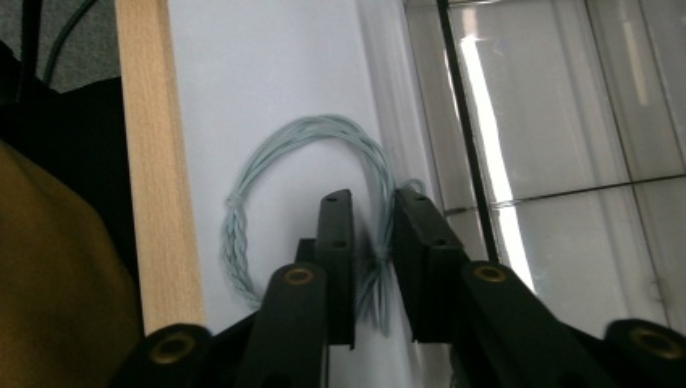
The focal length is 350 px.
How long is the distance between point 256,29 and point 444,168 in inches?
3.07

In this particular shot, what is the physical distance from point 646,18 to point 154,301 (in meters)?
0.206

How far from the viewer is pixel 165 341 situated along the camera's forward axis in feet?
0.180

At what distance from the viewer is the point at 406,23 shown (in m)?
0.122

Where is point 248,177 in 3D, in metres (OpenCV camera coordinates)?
(-0.029, -0.005, 0.110)

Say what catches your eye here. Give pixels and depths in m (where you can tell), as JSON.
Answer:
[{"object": "mustard sleeve", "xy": [55, 274], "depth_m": 0.153}, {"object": "pale blue-green twisted cord", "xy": [267, 170]}]

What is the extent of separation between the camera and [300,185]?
11.2cm

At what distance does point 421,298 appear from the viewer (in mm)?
72

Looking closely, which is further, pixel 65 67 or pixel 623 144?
pixel 65 67

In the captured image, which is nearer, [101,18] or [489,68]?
[489,68]

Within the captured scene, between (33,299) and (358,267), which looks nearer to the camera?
(358,267)

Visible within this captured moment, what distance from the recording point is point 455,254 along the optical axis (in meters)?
0.070

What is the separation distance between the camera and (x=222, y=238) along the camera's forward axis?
0.108 meters

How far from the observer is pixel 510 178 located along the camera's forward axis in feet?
0.387

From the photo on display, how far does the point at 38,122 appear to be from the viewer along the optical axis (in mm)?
228

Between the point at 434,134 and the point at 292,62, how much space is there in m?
0.053

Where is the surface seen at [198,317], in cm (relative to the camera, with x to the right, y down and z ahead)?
(-5.1, 4.4, 12.3)

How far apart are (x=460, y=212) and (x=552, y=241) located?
33 mm
